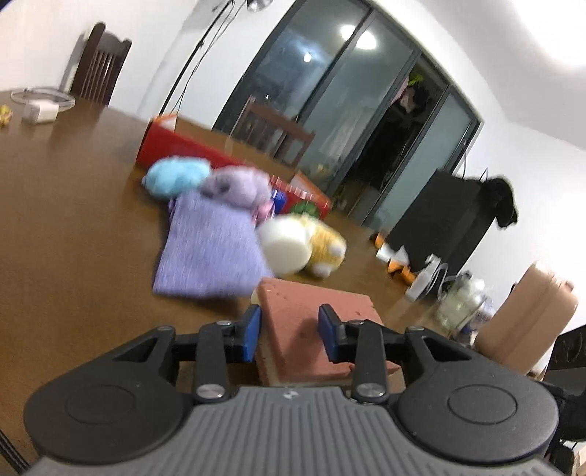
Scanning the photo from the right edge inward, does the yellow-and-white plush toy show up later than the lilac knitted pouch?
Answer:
no
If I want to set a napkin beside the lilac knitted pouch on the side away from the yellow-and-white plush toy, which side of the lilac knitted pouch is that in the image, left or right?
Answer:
left
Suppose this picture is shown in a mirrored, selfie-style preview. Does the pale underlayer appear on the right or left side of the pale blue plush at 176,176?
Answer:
left
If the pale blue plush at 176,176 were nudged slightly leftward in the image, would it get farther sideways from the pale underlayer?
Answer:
yes
